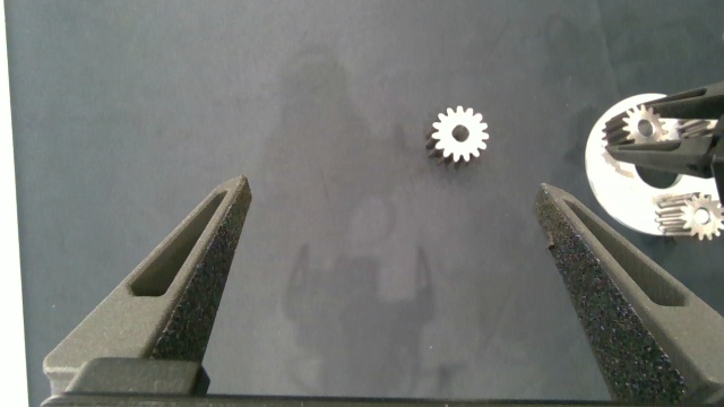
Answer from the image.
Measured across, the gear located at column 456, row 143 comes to 5 centimeters.
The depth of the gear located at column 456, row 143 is 32 centimeters.
